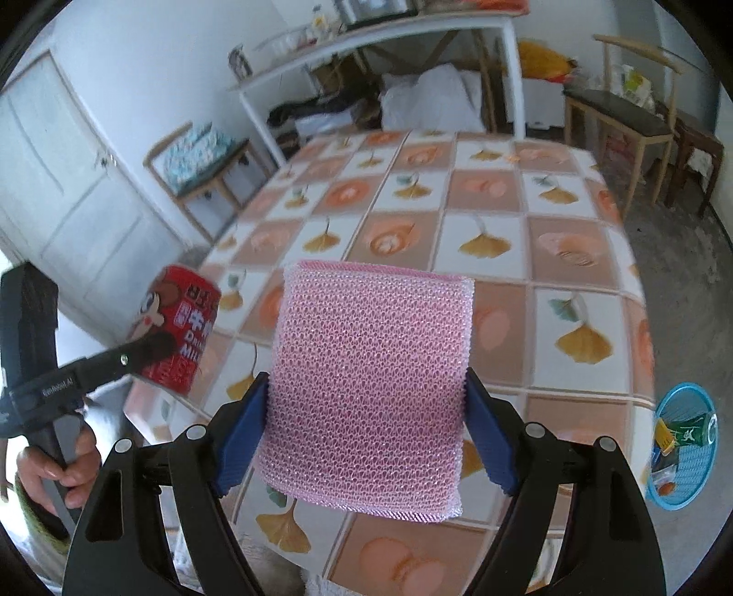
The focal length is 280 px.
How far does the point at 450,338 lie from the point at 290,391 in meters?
0.064

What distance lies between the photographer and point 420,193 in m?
0.341

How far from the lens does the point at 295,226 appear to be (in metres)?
0.389

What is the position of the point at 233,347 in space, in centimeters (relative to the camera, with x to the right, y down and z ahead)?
(-14.4, 5.0, 28.9)

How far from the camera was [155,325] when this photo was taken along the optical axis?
5.94 inches

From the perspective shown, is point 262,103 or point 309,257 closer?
point 309,257

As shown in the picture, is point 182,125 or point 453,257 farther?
point 182,125

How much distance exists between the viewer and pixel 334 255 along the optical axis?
320 mm

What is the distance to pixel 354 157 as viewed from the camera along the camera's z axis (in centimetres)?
47.2

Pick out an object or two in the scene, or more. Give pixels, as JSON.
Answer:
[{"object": "blue basket", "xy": [685, 452]}]

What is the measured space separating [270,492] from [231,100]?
2.029 metres

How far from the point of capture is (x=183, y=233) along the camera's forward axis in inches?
59.01

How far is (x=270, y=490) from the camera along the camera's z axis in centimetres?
18.2

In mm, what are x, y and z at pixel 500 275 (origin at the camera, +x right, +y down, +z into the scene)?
(124, -24, 232)

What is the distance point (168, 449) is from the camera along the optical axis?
0.193ft

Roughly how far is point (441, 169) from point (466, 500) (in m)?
0.392

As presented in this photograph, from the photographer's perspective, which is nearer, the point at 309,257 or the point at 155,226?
the point at 309,257

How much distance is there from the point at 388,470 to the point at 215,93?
6.624ft
